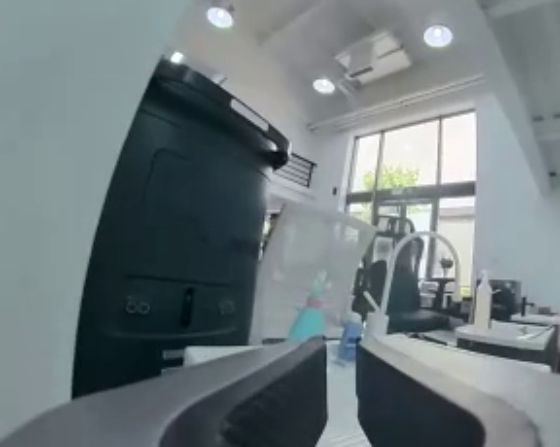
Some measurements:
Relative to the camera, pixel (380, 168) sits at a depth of 6.12 m.
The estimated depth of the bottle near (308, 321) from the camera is 0.54 m.
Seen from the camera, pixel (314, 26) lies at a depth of 4.89 m.
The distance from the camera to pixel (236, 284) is 0.76 m.
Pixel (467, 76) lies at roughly 4.03 m from the camera.
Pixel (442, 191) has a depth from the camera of 4.97 m.
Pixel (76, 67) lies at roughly 0.23 m from the camera.
